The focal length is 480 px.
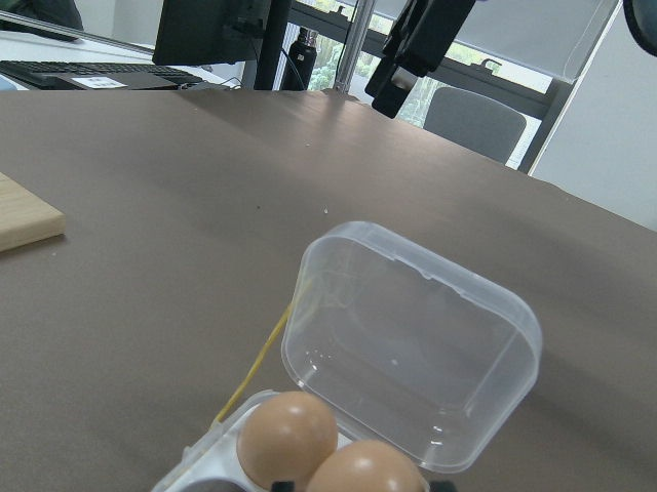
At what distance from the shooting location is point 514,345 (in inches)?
6.78

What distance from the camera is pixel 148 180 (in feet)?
1.570

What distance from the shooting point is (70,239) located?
0.357 meters

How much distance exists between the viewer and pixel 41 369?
0.250 meters

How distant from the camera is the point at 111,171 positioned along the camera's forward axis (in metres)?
0.472

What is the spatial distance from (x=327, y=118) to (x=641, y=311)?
0.639m

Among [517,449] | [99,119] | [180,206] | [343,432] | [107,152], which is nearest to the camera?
[343,432]

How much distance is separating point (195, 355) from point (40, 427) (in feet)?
0.297

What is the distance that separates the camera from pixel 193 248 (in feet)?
1.304

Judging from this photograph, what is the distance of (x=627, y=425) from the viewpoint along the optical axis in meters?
0.367

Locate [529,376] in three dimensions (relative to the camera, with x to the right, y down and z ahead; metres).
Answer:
(0.072, 0.046, 0.171)

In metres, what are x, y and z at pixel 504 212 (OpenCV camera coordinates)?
(0.282, -0.058, 0.767)

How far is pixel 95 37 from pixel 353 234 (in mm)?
1383

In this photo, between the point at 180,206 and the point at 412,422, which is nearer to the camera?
the point at 412,422

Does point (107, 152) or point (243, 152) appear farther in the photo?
point (243, 152)

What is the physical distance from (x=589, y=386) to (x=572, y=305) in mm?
153

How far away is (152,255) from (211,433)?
0.201 m

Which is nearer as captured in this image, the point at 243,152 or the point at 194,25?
the point at 243,152

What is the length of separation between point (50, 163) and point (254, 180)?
0.682 ft

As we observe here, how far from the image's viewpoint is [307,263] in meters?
0.198

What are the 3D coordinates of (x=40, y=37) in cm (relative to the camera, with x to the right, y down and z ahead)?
(-75.5, -55.5, 124.3)

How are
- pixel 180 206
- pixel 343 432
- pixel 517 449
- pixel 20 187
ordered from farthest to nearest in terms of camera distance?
pixel 180 206
pixel 20 187
pixel 517 449
pixel 343 432

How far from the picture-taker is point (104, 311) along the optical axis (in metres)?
0.302
